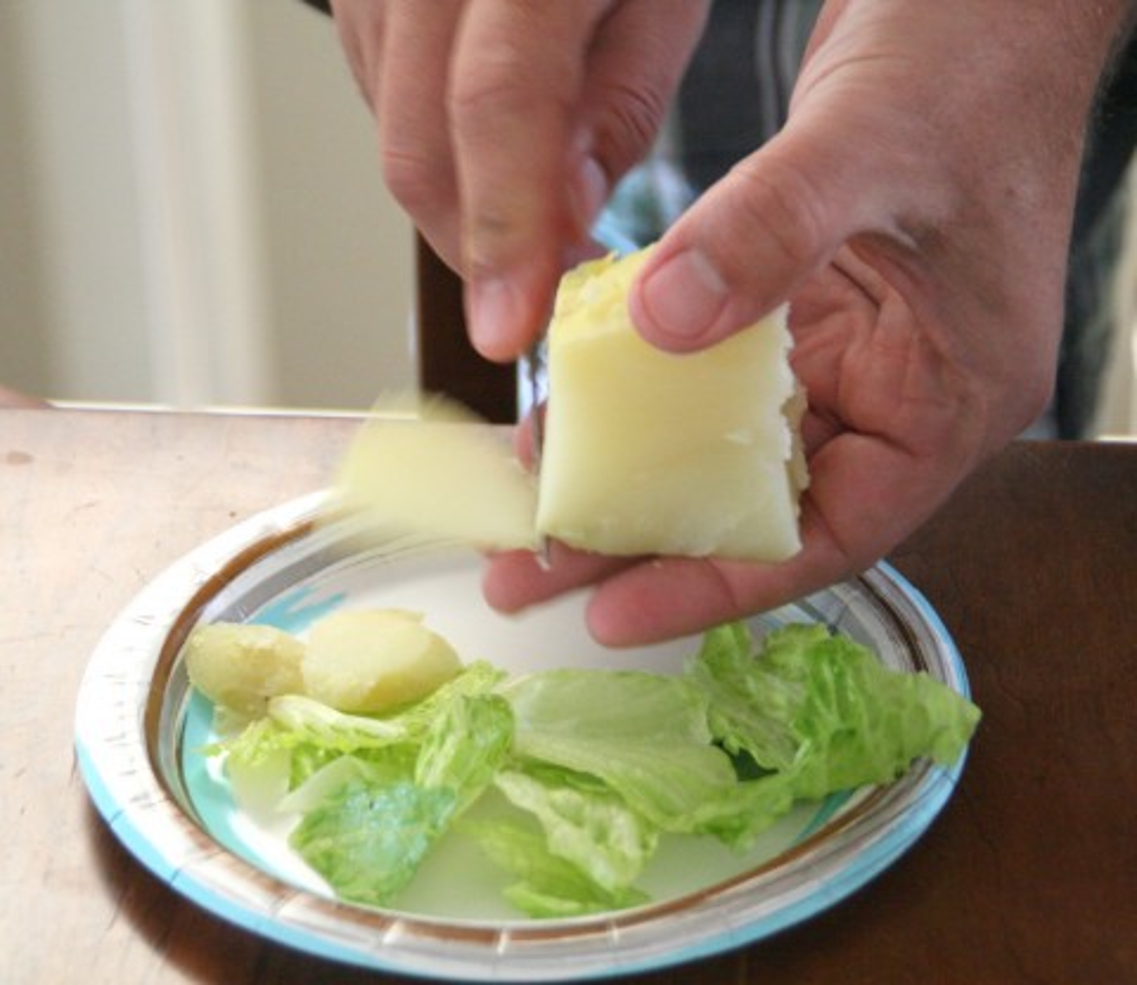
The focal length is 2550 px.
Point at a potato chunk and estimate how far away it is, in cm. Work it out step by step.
Location: (375, 659)
Endpoints: (304, 664), (455, 657)
Size in pixels = √((455 − 304)² + (664 − 657)²) = 151 px
Actual size ≈ 4.0 cm
Distance from the camera = focal length × actual size / size in pixels = 2550 × 4.0 / 151 = 67.5 cm
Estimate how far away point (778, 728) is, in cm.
65.2
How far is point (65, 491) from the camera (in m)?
0.80
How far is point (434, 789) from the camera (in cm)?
61.6
